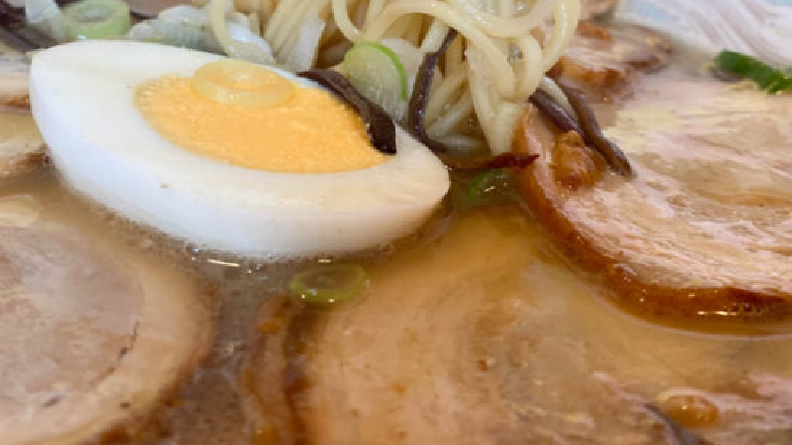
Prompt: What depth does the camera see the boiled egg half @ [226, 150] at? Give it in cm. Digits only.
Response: 19

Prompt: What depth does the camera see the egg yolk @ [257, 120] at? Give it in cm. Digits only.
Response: 20

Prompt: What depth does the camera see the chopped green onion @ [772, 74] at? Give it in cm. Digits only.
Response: 23

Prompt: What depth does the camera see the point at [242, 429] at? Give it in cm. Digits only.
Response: 15

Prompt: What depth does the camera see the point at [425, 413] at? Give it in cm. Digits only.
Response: 15

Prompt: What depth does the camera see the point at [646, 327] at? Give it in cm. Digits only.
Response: 17

